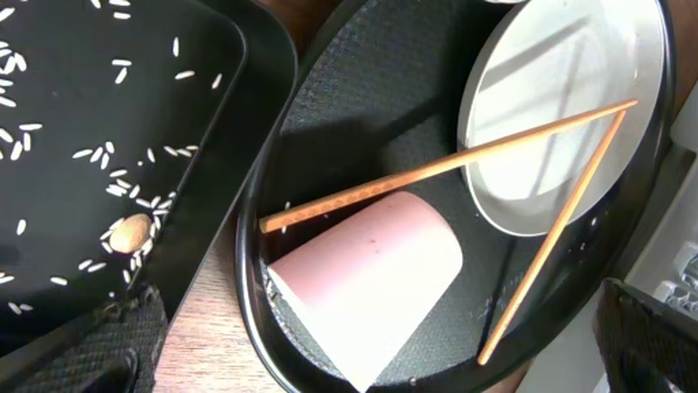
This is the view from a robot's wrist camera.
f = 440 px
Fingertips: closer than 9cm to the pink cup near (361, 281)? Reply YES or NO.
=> NO
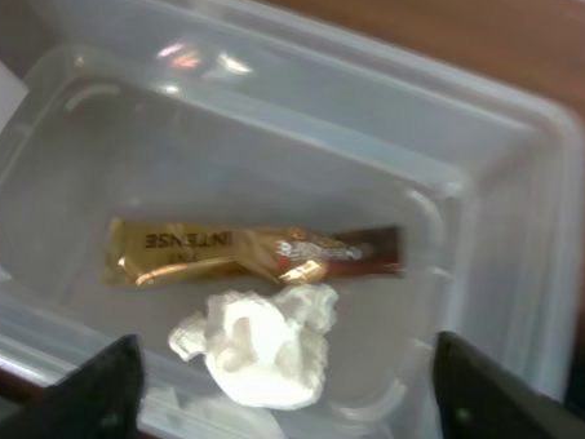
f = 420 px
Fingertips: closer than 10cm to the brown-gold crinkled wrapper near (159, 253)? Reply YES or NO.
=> NO
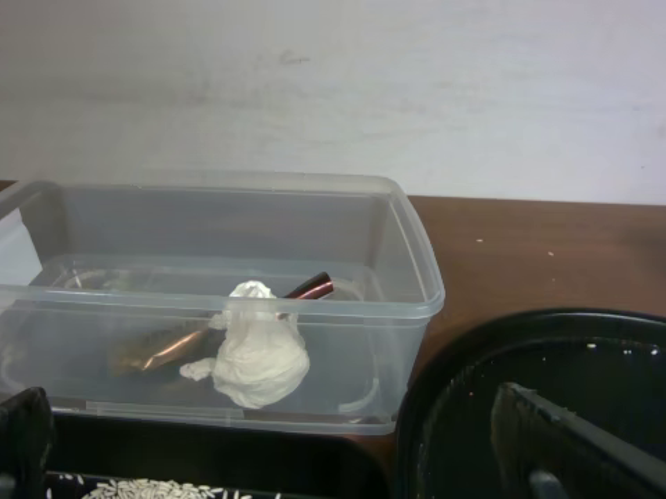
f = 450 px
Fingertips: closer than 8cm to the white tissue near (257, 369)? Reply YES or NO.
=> NO
